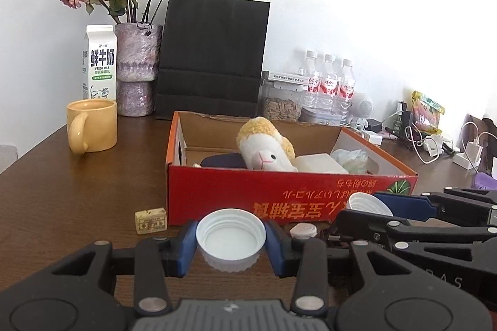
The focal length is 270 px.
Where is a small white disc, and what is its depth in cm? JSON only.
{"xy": [302, 230], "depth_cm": 27.5}
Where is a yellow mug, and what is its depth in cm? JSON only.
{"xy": [91, 131], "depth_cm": 40.3}
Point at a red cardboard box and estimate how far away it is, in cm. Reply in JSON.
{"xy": [287, 203], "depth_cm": 28.1}
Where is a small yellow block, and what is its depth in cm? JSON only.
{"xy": [150, 221], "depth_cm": 25.3}
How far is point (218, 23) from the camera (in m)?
0.594
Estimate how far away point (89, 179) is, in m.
0.340
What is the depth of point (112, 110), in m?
0.429
